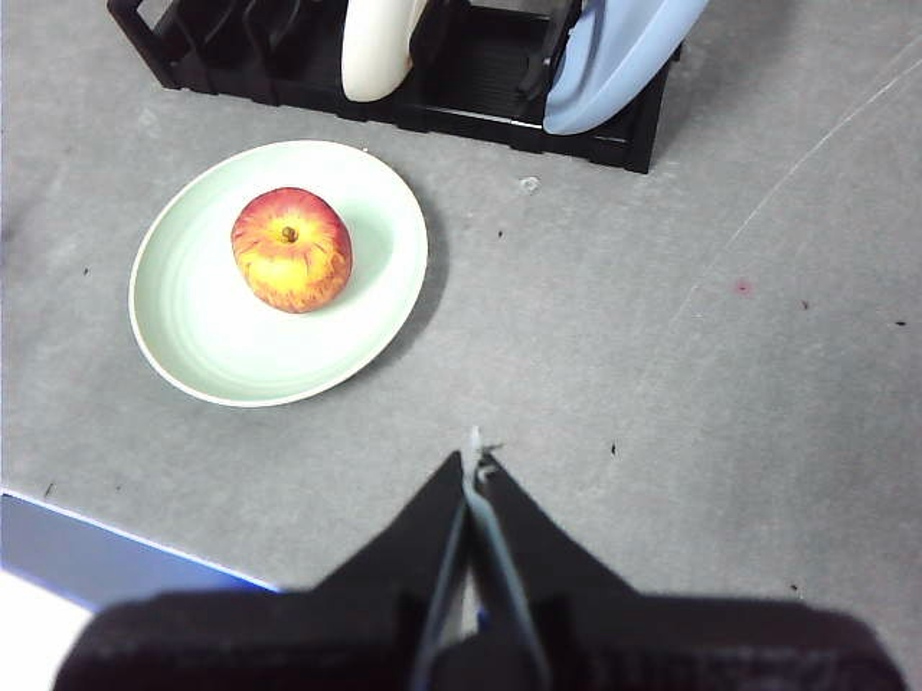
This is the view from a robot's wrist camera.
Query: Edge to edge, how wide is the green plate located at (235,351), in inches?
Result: Maybe 7.9 in.
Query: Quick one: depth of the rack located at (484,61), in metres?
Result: 0.504 m or so.
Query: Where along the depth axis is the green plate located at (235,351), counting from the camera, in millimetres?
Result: Estimated at 429 mm.
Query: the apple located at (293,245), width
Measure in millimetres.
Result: I'd say 66 mm.
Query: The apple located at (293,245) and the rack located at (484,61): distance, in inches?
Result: The distance is about 9.2 in.
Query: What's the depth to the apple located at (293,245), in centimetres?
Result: Looks like 38.1 cm.
